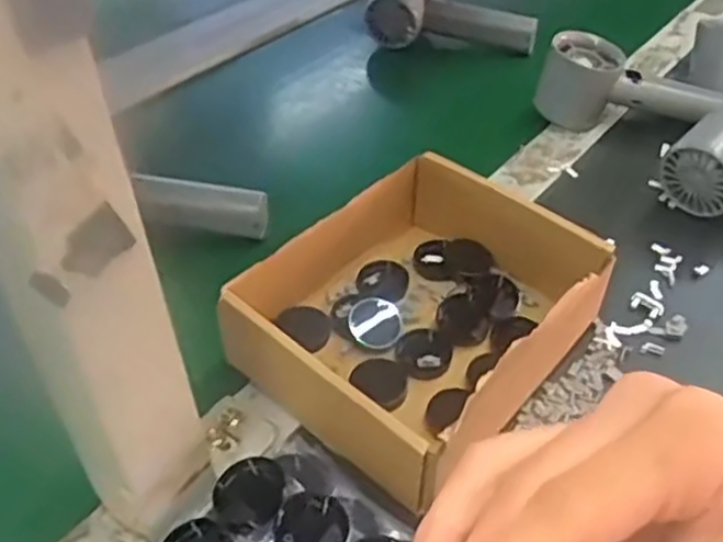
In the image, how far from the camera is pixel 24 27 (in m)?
0.20

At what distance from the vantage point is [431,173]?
0.45 metres

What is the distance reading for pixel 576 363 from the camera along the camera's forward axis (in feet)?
1.32

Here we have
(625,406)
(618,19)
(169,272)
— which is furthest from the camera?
(618,19)

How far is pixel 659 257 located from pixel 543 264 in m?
0.10

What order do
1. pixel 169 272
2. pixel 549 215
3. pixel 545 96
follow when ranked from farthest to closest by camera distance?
1. pixel 545 96
2. pixel 169 272
3. pixel 549 215

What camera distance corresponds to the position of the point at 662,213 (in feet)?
1.66

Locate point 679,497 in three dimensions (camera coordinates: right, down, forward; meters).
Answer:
(0.082, 0.058, 0.195)

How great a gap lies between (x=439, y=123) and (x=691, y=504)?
54.0cm

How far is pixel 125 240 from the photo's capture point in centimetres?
25.0

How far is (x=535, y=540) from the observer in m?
0.19

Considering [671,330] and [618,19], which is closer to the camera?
[671,330]

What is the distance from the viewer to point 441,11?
0.68m

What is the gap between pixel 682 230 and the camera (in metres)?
0.49

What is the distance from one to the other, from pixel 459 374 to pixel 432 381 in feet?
0.05

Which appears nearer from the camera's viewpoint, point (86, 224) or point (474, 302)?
point (86, 224)

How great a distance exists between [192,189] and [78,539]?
0.22m

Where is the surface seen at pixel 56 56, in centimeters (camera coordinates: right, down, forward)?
(-8.3, -5.9, 20.6)

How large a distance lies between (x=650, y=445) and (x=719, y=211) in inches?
13.19

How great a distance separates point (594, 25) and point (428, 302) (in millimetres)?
629

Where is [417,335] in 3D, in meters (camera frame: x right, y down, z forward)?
(0.031, 0.035, 0.415)

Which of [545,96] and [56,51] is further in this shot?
[545,96]

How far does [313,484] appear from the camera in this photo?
336 millimetres
